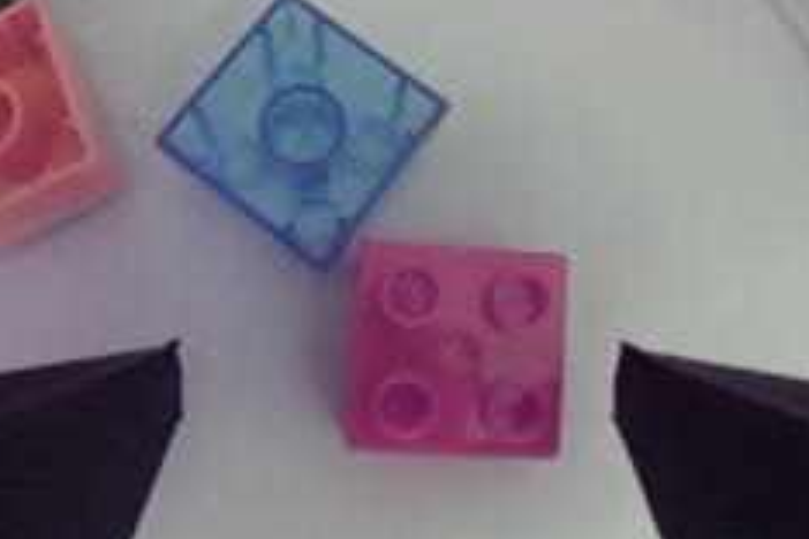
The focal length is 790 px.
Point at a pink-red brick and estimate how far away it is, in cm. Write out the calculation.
Position in the image: (458, 343)
Edges: (351, 344), (561, 356)
Apparent span = √((561 - 351)² + (356 - 344)²) = 210 px
Actual span ≈ 3.1 cm
Depth = focal length · actual span / apparent span = 790 · 3.1 / 210 = 11.7 cm
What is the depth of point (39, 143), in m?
0.115
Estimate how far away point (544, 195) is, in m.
0.138
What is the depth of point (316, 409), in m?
0.126
